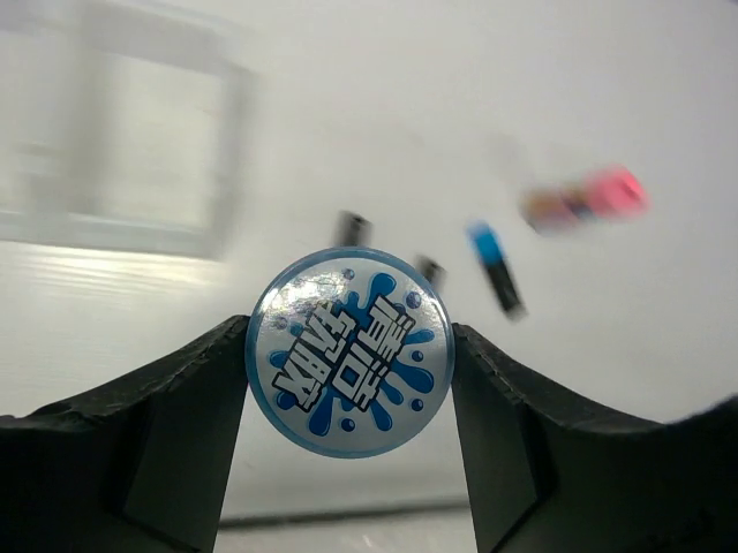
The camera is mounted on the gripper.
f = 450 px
The real-world distance between the round blue-and-white tape roll at x=351, y=353 and the surface at x=706, y=432 is approximately 0.093 m.
Measured point to point, the surface at x=533, y=125 and the surface at x=93, y=207 are 0.470 m apart.
A straight line from the surface at x=141, y=409 to the surface at x=668, y=158 would be 0.714 m long.
Of the surface at x=706, y=432 and the round blue-and-white tape roll at x=351, y=353, the one in front from the camera's view is the surface at x=706, y=432.
The distance from the surface at x=286, y=501 to the surface at x=175, y=501 is 0.373 m.
Along the camera's viewing axis, the surface at x=93, y=207 is 0.378 m out.
The distance between the lens and the surface at x=533, y=125 is 0.534 m.
